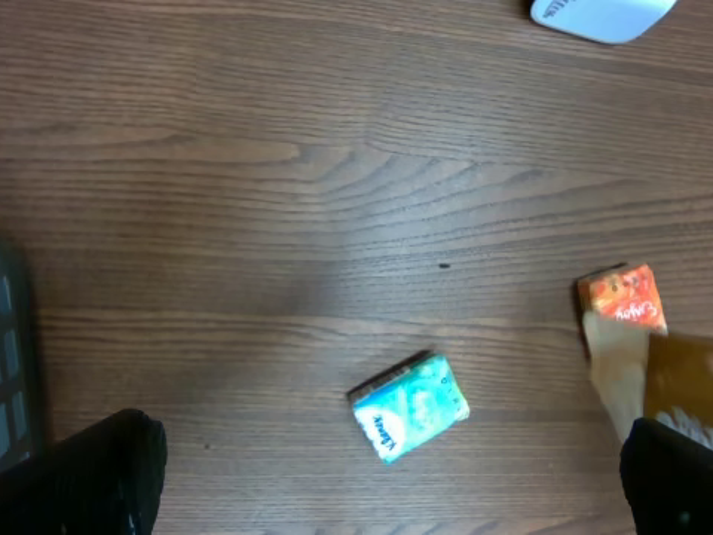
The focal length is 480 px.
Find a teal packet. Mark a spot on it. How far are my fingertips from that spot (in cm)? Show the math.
Where the fingertips would meet: pixel (384, 439), depth ≈ 9.5 cm
Teal packet: pixel (410, 403), depth ≈ 34.1 cm
Forward = object depth − fingertip depth = 34.1 − 9.5 = 24.6 cm
Right of the fingertips ≈ 1.6 cm
Down from the fingertips ≈ 6.1 cm
Straight-line distance = √(forward² + right² + down²) = √(24.6² + 1.6² + 6.1²) = 25.4 cm
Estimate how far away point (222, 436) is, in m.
0.348
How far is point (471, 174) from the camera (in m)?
0.369
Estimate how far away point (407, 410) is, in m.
0.341
